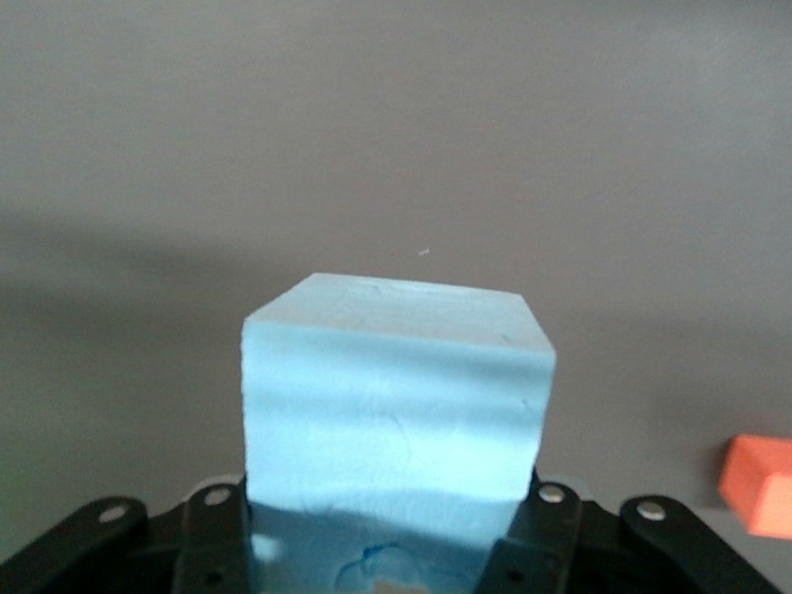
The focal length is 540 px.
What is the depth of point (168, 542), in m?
0.107
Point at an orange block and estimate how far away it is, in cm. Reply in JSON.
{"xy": [776, 483], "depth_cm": 45.8}
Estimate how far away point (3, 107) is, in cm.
46.9
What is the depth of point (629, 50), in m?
0.435
